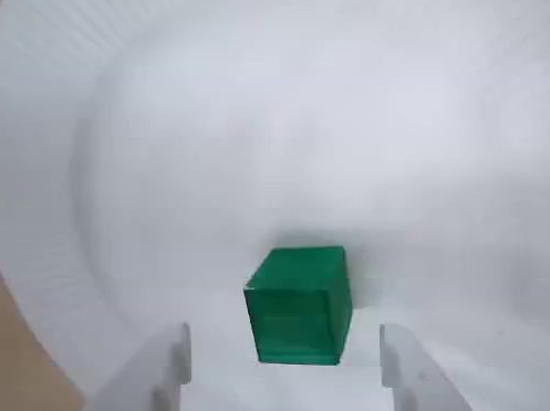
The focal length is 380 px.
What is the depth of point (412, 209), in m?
0.131
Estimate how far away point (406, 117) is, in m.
0.124
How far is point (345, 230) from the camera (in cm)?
13.9
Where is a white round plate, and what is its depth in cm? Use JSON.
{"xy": [317, 73], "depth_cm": 12.7}
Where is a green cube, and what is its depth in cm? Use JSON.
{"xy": [297, 306], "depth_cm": 11.8}
